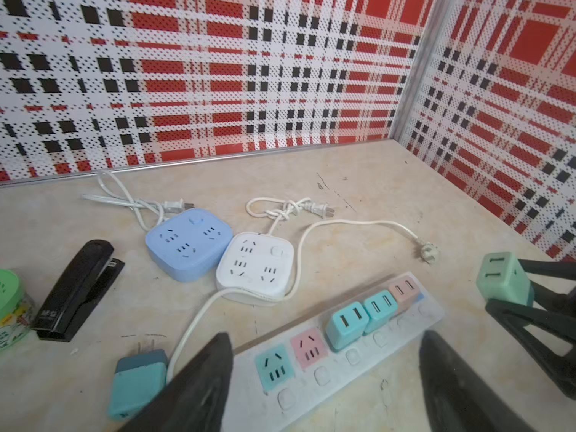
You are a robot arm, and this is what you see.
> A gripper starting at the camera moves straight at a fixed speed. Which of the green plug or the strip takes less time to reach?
the green plug
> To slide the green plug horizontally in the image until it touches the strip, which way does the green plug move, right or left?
left
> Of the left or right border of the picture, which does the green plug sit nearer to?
right
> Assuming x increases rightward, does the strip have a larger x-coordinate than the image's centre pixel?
yes
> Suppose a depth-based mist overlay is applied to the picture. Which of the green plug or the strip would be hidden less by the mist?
the green plug
